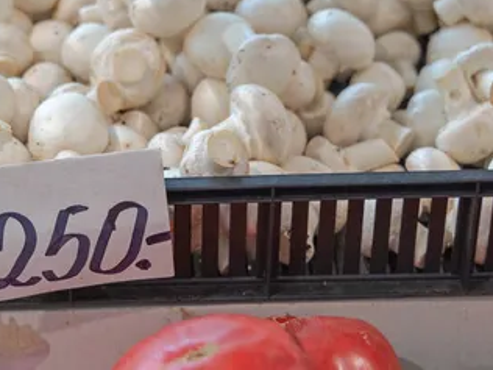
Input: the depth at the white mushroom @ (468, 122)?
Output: About 997 mm
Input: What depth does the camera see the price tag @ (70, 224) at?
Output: About 872 mm
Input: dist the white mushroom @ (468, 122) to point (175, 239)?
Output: About 203 mm
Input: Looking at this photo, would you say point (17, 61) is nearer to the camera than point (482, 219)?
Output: No
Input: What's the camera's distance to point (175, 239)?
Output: About 900 mm
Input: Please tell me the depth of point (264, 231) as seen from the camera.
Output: About 897 mm
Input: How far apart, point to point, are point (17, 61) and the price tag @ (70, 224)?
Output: About 217 mm
